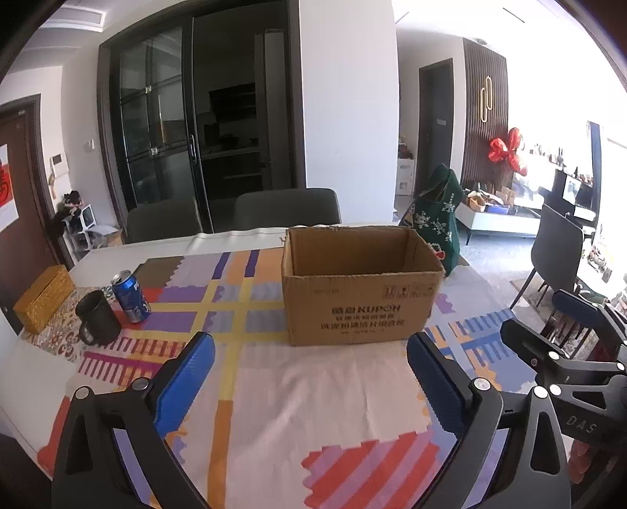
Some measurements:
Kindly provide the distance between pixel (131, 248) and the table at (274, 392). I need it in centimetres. Looks like 81.7 centimetres.
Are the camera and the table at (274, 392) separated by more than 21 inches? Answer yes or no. No.
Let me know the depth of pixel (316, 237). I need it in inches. The depth is 17.1 inches.
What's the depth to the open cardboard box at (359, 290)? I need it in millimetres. The depth is 317 millimetres.
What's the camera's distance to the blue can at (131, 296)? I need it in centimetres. About 39.3 centimetres.
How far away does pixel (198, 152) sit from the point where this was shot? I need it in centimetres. Somewhere near 139.6 centimetres.
